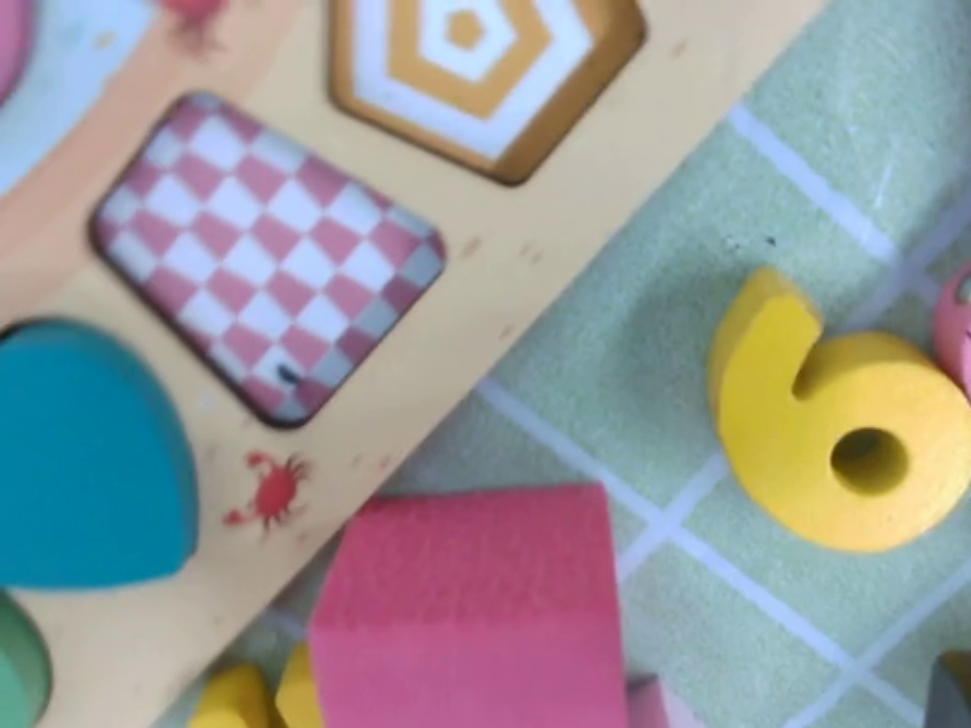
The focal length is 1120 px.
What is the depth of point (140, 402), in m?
0.135
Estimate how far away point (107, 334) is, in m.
0.138
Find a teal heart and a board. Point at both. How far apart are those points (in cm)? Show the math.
Teal heart: at (96, 456), depth ≈ 13.7 cm
Board: at (133, 645), depth ≈ 15.7 cm
Gap in the image plane ≈ 2.7 cm
Depth gap = 15.7 − 13.7 = 2.0 cm
Straight-line distance = √(gap in the image plane² + depth gap²) = √(2.7² + 2.0²) = 3.4 cm
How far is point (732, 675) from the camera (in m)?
0.171
